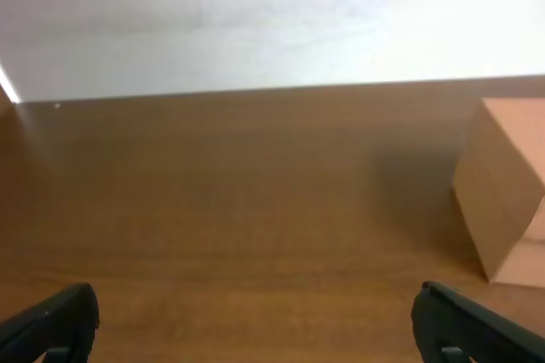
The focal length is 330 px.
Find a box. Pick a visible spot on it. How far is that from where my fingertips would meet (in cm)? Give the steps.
Where the fingertips would meet: pixel (258, 299), depth ≈ 9.5 cm
Box: pixel (519, 171), depth ≈ 23.4 cm
Forward = object depth − fingertip depth = 23.4 − 9.5 = 13.9 cm
Right of the fingertips ≈ 18.6 cm
Down from the fingertips ≈ -4.2 cm
Total distance = √(forward² + right² + down²) = √(13.9² + 18.6² + (-4.2)²) = 23.6 cm
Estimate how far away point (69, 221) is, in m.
0.369
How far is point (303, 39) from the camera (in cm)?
55.5
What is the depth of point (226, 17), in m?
0.542
